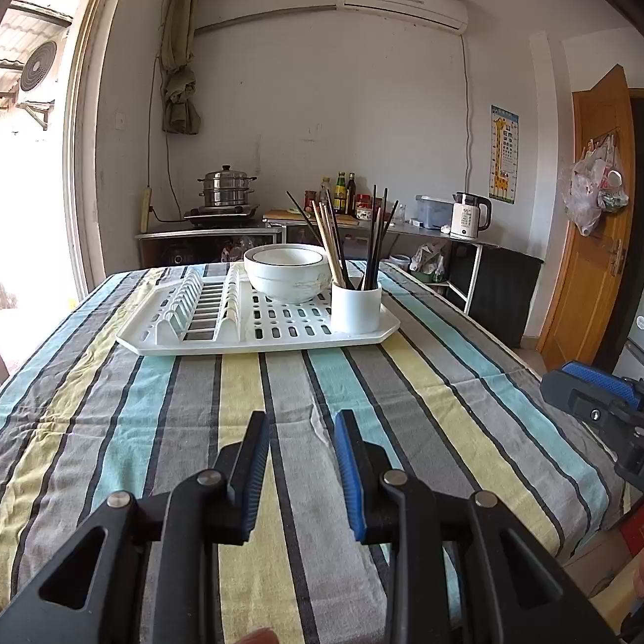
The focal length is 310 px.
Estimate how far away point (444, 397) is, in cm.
30.4
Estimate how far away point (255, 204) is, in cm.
152.4
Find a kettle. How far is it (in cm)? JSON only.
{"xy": [465, 224], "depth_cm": 127.2}
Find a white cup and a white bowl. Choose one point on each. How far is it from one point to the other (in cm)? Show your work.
White cup: at (355, 309), depth ≈ 38.7 cm
White bowl: at (289, 273), depth ≈ 43.9 cm
Gap in the image plane ≈ 10.4 cm
Depth gap = 43.9 − 38.7 = 5.2 cm
Total distance = √(gap in the image plane² + depth gap²) = √(10.4² + 5.2²) = 11.6 cm
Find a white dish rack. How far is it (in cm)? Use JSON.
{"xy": [195, 314], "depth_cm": 45.7}
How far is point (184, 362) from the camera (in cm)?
34.7
